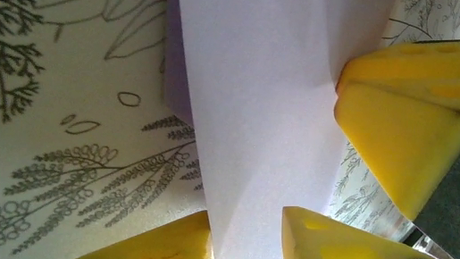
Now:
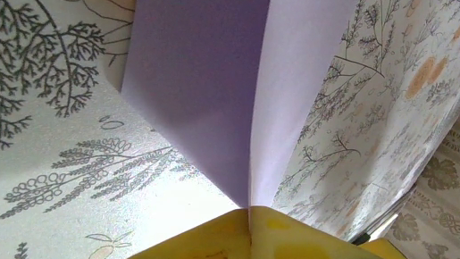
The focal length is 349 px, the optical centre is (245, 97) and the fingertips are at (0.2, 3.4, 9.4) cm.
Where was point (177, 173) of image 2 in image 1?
[190, 181]
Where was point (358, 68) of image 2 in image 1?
[400, 28]
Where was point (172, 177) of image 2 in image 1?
[185, 186]
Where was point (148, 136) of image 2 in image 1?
[139, 137]
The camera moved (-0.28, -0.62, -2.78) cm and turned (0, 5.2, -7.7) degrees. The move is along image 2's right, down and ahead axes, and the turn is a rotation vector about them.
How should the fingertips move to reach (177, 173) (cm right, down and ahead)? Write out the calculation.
Same point in image 1: (190, 181)
Lens distortion: small
Corrected for the turn = (190, 181) rotated by (0, -5.2, 7.7) degrees = (146, 172)
Parallax in x = 146 − 177 = -31 px
Pixels from centre = 146 − 245 = -99 px
Depth = (focal length × move right − pixels from centre × move ahead) ÷ parallax = (349 × (-0.28) − (-99) × (-2.78)) ÷ (-31) = (-97.72 − 275.22) ÷ (-31) = -372.94 ÷ (-31) = 12.0 cm
Right of the camera = (x − centre x) × depth ÷ focal length = (177 − 245) × 12.0 ÷ 349 = -2.3 cm
Down from the camera = (y − centre y) × depth ÷ focal length = (173 − 97) × 12.0 ÷ 349 = 2.6 cm
Offset = (right, down, depth) − fingertips = (-2.3, 2.6, 12.0) − (0.2, 3.4, 9.4) = (-2.5, -0.8, 2.6) cm
Is that point where the fingertips would close? no
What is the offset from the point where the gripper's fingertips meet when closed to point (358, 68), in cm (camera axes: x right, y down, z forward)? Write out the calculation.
Same point in image 1: (400, 28)
Lens distortion: small
Corrected for the turn = (400, 28) rotated by (0, -5.2, 7.7) degrees = (371, 49)
Parallax in y = 49 − 68 = -19 px
Pixels from centre = 49 − 97 = -48 px
Depth = (focal length × move down − pixels from centre × move ahead) ÷ parallax = (349 × (-0.62) − (-48) × (-2.78)) ÷ (-19) = (-216.38 − 133.44) ÷ (-19) = -349.82 ÷ (-19) = 18.4 cm
Right of the camera = (x − centre x) × depth ÷ focal length = (358 − 245) × 18.4 ÷ 349 = 6.0 cm
Down from the camera = (y − centre y) × depth ÷ focal length = (68 − 97) × 18.4 ÷ 349 = -1.5 cm
Offset = (right, down, depth) − fingertips = (6.0, -1.5, 18.4) − (0.2, 3.4, 9.4) = (5.8, -4.9, 9.0) cm
Is that point where the fingertips would close? no
